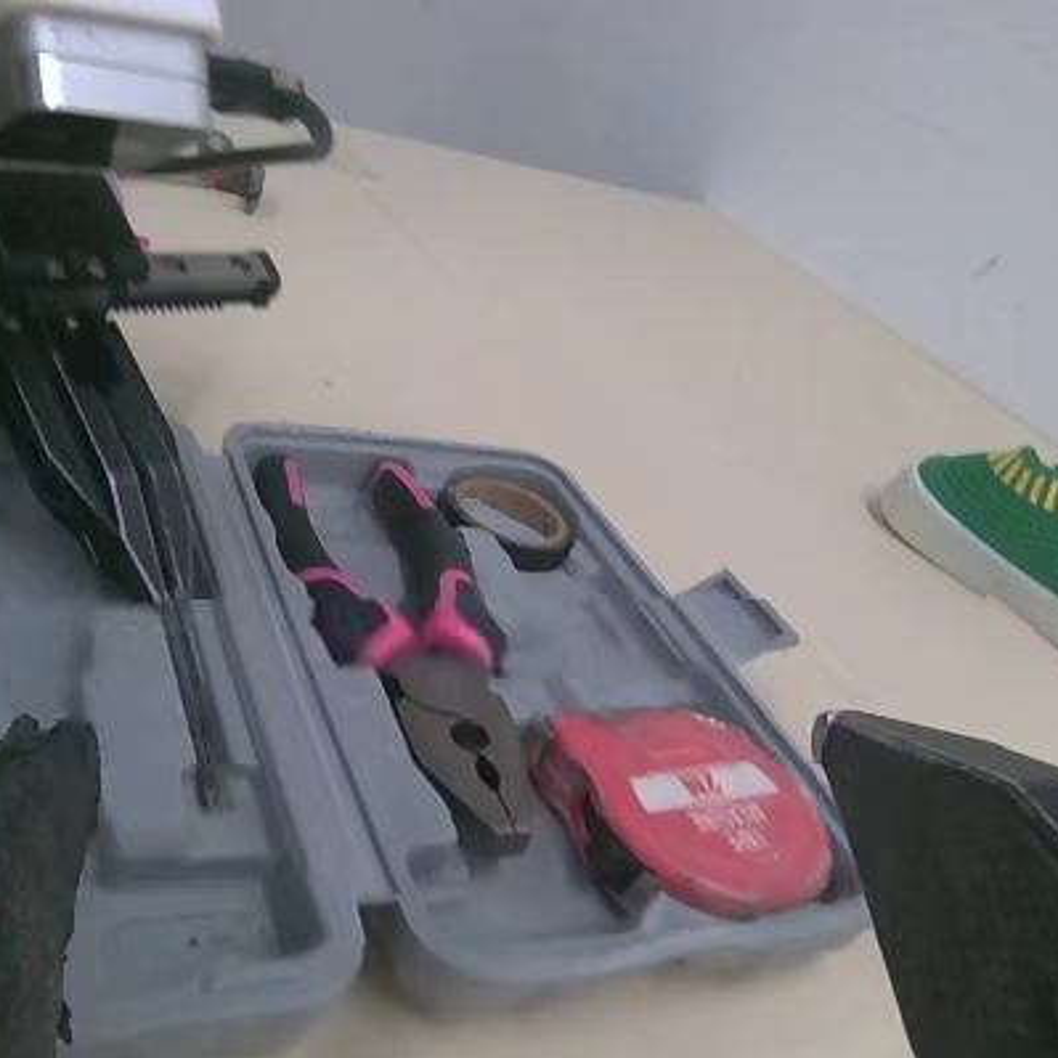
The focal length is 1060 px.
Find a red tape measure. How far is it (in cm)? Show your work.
Pixel: (672, 807)
Endpoints: (558, 814), (815, 814)
Size in the image = 815 - 558 = 257 px
True size ≈ 5.9 cm
Distance = focal length * true size / size in the image = 1060 * 5.9 / 257 = 24.3 cm
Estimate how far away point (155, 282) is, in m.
0.255
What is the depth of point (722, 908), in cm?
21.1
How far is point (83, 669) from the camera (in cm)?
21.4
